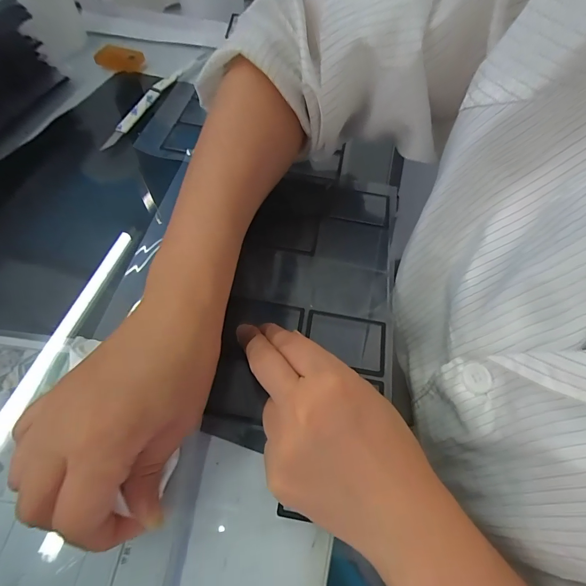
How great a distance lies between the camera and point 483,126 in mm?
170

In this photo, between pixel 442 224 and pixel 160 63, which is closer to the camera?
pixel 442 224

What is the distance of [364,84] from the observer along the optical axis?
20.1cm

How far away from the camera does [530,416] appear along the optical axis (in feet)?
0.533

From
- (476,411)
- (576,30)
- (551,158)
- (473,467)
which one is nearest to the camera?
(576,30)

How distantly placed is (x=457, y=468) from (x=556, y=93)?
0.756 feet

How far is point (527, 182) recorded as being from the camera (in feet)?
0.559

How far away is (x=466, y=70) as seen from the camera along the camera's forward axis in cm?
18.2

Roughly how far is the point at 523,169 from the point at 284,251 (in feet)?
0.558

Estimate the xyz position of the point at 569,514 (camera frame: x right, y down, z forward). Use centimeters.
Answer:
(12.3, 9.9, 14.8)

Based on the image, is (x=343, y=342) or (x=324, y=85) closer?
(x=324, y=85)

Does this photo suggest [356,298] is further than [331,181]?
No

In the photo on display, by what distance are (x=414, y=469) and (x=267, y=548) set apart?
99 mm

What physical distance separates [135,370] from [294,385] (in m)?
0.079

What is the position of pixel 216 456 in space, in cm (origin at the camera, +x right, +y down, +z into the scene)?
(-4.9, 10.5, 21.4)

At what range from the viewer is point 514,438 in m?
0.169

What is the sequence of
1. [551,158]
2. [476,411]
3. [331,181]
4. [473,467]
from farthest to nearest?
[331,181] → [473,467] → [476,411] → [551,158]

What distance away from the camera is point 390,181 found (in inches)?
13.06

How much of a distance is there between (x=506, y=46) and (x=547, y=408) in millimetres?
170

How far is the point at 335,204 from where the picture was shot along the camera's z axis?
32.0cm

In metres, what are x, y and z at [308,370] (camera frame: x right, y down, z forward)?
(0.008, 0.042, 0.178)

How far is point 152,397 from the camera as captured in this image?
0.161 m

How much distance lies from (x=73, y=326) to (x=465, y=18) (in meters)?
1.164
